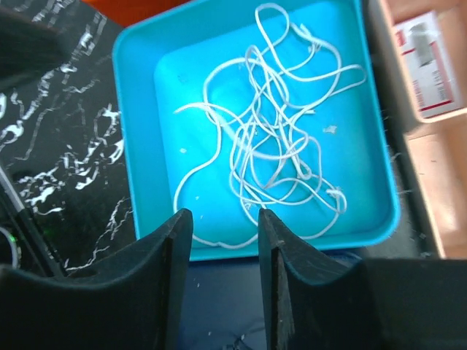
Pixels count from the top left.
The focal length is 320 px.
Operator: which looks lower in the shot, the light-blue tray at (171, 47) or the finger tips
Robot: the finger tips
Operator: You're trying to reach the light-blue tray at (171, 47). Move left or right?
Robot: left
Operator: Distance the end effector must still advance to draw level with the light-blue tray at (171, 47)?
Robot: 192 millimetres
